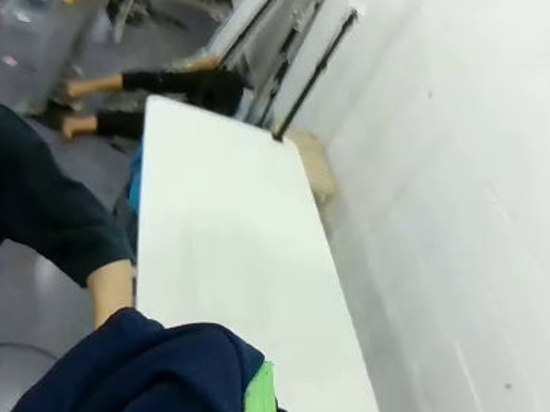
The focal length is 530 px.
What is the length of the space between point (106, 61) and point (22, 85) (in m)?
0.851

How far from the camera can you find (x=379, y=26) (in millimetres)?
2543

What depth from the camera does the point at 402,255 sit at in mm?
1989

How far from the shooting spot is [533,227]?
1.439 m

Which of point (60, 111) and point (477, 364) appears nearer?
point (477, 364)

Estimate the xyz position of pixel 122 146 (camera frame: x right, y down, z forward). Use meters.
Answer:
(-0.871, -0.355, 2.955)

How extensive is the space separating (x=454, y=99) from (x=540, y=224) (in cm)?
68.0

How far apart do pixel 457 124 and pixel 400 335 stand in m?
0.808

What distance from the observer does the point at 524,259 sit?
1.440 meters

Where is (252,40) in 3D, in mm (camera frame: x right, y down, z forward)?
(-156, -1180, 3632)

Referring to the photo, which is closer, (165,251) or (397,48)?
(165,251)

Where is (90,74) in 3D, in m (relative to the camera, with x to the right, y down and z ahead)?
(-1.281, -0.942, 3.501)

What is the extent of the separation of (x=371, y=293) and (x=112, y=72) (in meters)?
2.586

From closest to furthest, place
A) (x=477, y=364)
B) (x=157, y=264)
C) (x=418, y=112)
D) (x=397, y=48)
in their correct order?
1. (x=157, y=264)
2. (x=477, y=364)
3. (x=418, y=112)
4. (x=397, y=48)

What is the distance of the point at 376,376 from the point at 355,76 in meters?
1.505

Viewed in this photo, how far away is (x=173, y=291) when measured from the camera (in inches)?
46.71

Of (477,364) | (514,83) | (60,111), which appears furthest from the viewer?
(60,111)

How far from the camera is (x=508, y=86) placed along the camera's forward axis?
165.5 centimetres

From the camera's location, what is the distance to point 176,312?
114.5cm

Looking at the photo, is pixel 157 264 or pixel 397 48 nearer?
pixel 157 264

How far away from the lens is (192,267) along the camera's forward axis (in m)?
1.269

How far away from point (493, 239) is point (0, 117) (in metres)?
1.418

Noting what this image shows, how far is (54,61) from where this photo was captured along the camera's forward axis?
8.591ft
